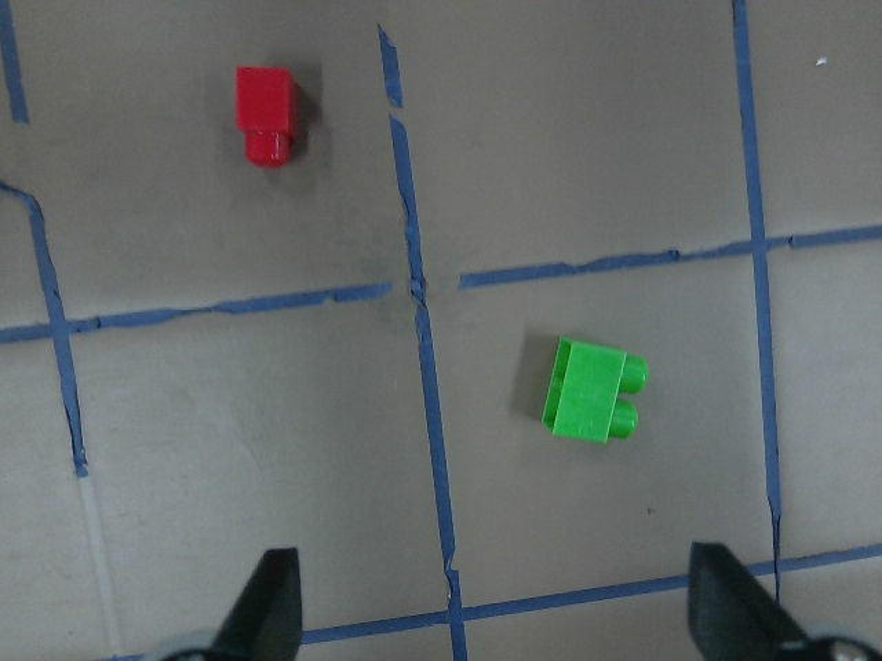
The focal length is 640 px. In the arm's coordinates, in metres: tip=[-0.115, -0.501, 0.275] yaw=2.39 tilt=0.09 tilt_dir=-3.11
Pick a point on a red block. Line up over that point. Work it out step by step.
Red block: at (265, 90)
Where the gripper would land: (437, 394)
Gap right in the image ≈ -0.100 m
Gap up in the image ≈ 0.194 m
Image right, in the arm's axes = (cos(yaw), sin(yaw)) = (cos(2.39), sin(2.39)) = (-0.731, 0.683)
Image up, in the arm's axes = (-sin(yaw), cos(yaw)) = (-0.683, -0.731)
Move = gap right * image right + gap up * image up = -0.100 * (-0.731, 0.683) + 0.194 * (-0.683, -0.731) = (-0.059, -0.210) m
Target = tip + move = (-0.115, -0.501) + (-0.059, -0.210) = (-0.174, -0.711) m
Distance to move = sqrt((-0.059)^2 + (-0.210)^2) = 0.218 m
Lined up before the move (within 0.02 m)? 0.218 >= 0.02, so no
